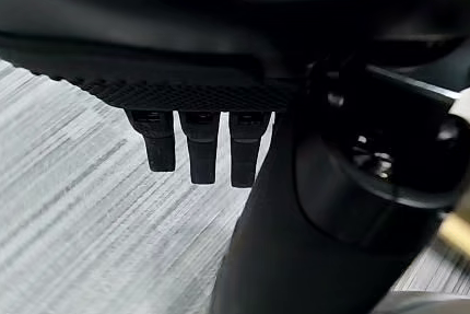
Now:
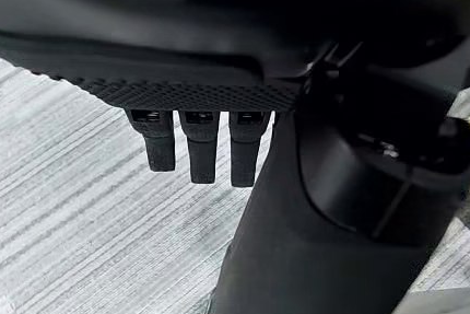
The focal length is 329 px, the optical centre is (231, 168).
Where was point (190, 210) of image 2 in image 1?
[126, 241]
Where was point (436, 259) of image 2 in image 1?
hidden
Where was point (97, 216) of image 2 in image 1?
[27, 264]
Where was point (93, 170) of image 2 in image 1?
[17, 217]
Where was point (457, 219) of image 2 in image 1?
hidden
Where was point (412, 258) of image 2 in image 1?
on the gripper
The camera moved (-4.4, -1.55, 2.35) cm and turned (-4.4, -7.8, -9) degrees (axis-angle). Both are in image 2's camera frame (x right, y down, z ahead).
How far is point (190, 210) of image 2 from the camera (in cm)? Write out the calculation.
In image 1: (126, 241)
Lens distortion: small
With the camera's turn undone = (126, 241) rotated by (4.4, 7.8, 9) degrees = (167, 200)
Shift in x = 167 − 190 = -23 px
Pixels from centre = 167 − 231 = -64 px
Depth = (focal length × move right − pixels from centre × move ahead) / shift = (329 × (-4.4) − (-64) × 2.35) / (-23) = (-1447.6 − (-150.4)) / (-23) = -1297.2 / (-23) = 56.4 cm
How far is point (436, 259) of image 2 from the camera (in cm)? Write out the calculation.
In image 1: hidden, so can't triangulate
Depth by eye ≈ 56.1 cm
